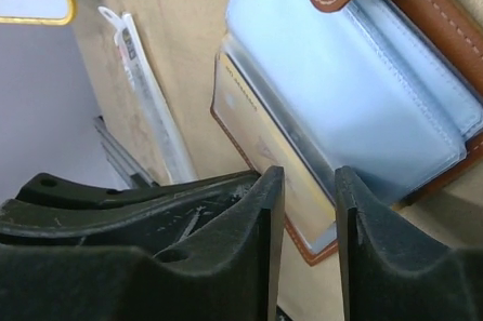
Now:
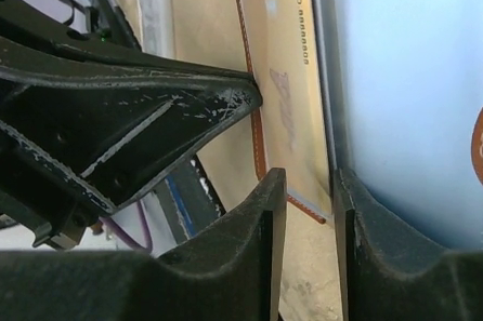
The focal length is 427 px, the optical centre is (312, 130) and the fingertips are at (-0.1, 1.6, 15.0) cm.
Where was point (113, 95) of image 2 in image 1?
[151, 225]
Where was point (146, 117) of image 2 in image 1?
[182, 233]
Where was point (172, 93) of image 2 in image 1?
[196, 206]
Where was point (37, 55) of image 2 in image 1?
[87, 213]
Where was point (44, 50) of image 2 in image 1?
[92, 208]
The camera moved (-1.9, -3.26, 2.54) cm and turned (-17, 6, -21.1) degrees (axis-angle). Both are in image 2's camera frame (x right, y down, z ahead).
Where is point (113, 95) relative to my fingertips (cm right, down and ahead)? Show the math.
In image 1: (151, 225)
Lens distortion: small
Corrected for the turn = (151, 225) rotated by (17, -6, 21.1) degrees = (97, 25)
Shift in y = 25 - 95 = -70 px
Pixels from centre = 25 - 130 = -105 px
Depth = (focal length · move down - pixels from centre · move ahead) / shift = (427 · (-3.26) - (-105) · 2.54) / (-70) = (-1392.02 - (-266.7)) / (-70) = -1125.32 / (-70) = 16.1 cm
Right of the camera = (x - centre x) · depth / focal length = (113 - 312) · 16.1 / 427 = -7.5 cm
Down from the camera = (y - centre y) · depth / focal length = (95 - 130) · 16.1 / 427 = -1.3 cm
From the fingertips = (right, down, depth) - fingertips = (-7.5, -1.3, 16.1) - (-0.1, 1.6, 15.0) = (-7.4, -2.9, 1.1) cm
Would the fingertips close on that exact spot? no
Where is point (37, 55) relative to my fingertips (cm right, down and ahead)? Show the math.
In image 1: (87, 213)
Lens distortion: small
Corrected for the turn = (87, 213) rotated by (17, -6, 21.1) degrees = (30, -13)
Shift in y = -13 - 55 = -68 px
Pixels from centre = -13 - 130 = -143 px
Depth = (focal length · move down - pixels from centre · move ahead) / shift = (427 · (-3.26) - (-143) · 2.54) / (-68) = (-1392.02 - (-363.22)) / (-68) = -1028.8 / (-68) = 15.1 cm
Right of the camera ≈ -9.9 cm
Down from the camera ≈ -2.7 cm
From the fingertips = (right, down, depth) - fingertips = (-9.9, -2.7, 15.1) - (-0.1, 1.6, 15.0) = (-9.8, -4.3, 0.1) cm
Would the fingertips close on that exact spot? no
